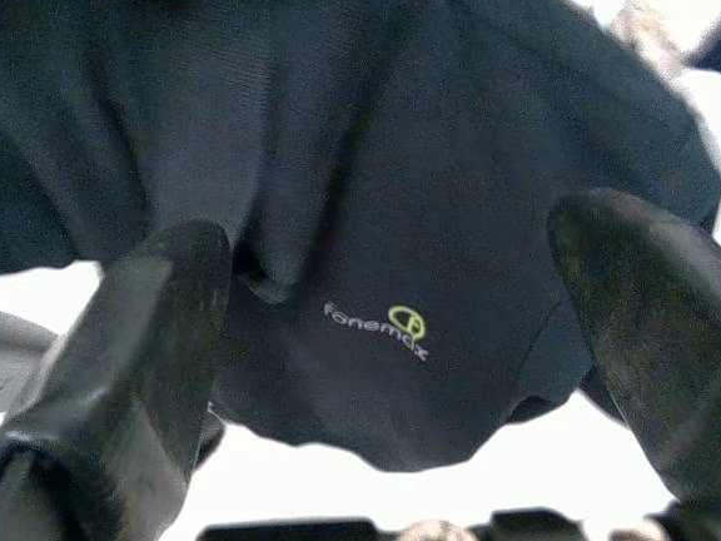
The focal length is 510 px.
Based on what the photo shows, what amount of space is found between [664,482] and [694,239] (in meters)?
0.034

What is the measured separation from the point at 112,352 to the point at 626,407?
7.6 centimetres

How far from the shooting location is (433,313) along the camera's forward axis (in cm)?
28.6

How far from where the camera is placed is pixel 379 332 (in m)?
0.313

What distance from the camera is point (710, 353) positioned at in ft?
0.205

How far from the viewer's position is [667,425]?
70mm

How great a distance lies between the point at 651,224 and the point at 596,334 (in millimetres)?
20

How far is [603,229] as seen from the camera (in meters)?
0.088

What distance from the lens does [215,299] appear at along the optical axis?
0.087 meters

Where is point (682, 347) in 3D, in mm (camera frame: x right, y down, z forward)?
(42, 10, 67)

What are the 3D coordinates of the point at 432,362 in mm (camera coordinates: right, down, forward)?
(45, 58, 319)

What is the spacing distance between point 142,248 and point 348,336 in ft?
0.835

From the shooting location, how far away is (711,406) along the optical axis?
63 millimetres

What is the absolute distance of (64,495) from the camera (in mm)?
70

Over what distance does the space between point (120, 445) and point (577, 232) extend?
3.33 inches

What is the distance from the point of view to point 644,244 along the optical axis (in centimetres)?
7.8

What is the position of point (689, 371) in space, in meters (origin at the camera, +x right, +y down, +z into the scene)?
(0.042, 0.013, 0.066)

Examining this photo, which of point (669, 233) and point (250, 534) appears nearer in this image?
point (250, 534)
